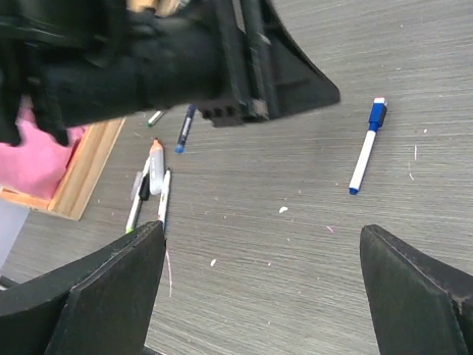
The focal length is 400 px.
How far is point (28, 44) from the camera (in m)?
0.202
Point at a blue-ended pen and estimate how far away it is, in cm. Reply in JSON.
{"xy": [379, 107], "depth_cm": 42.3}
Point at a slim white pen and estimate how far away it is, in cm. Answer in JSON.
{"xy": [164, 198], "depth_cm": 56.5}
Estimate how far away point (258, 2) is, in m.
0.254
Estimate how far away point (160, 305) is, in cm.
49.1
